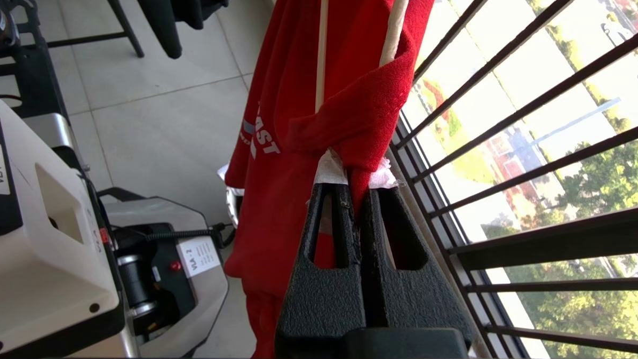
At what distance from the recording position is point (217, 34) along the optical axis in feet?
4.96

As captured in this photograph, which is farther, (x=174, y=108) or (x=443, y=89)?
(x=174, y=108)

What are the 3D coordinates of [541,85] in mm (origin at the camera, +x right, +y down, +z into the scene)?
(450, -190, 688)

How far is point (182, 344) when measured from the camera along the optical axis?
858mm

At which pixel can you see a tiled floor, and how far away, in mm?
[167,116], 1347 mm

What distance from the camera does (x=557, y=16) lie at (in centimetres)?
61.8

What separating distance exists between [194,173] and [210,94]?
1.144 ft

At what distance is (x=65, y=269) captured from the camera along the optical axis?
0.28 meters

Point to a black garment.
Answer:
(183,9)

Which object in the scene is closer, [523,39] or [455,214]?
[523,39]

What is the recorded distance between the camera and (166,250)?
38.00 inches

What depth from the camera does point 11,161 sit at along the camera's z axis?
232 millimetres

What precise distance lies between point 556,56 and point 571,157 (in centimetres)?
19.8

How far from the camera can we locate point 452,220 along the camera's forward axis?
42.46 inches

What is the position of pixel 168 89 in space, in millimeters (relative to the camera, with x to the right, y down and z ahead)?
(-603, -361, 1385)

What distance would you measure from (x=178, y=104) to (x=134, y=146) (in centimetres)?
23.6

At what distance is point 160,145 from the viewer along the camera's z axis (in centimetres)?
130.5

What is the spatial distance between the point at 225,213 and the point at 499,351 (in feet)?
3.24

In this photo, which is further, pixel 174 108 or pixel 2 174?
pixel 174 108
